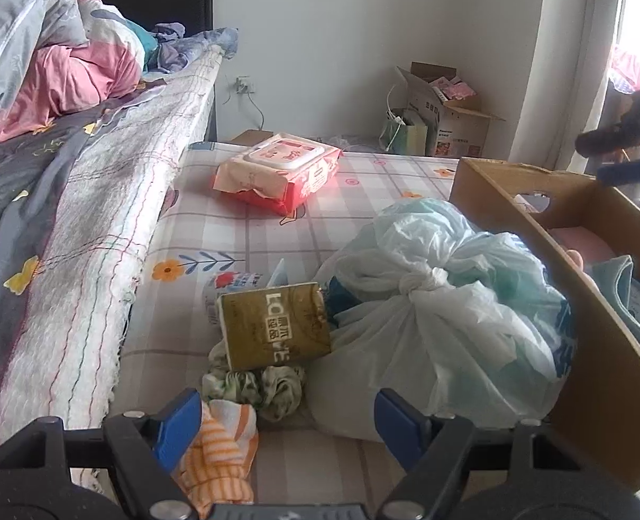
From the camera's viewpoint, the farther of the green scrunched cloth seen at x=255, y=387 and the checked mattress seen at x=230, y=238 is the checked mattress.
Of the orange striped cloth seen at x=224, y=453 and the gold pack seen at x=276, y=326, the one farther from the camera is the gold pack.
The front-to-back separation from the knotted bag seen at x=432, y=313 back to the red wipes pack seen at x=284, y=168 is 25.0 cm.
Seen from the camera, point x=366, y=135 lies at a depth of 202.3 cm.
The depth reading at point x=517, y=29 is 137.3 cm.
